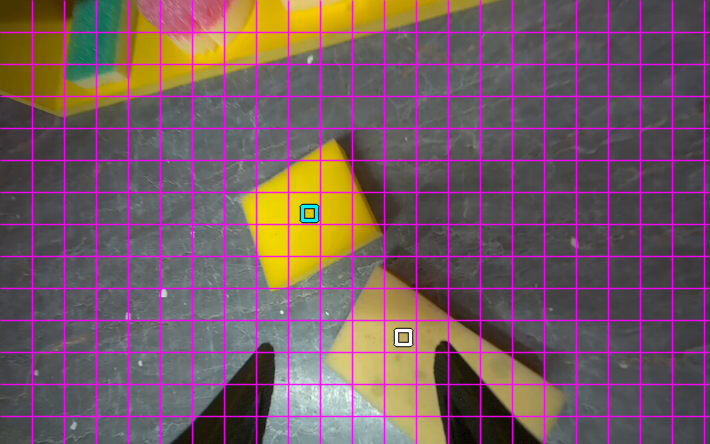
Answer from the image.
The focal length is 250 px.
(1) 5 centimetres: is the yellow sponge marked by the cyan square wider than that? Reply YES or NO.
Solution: YES
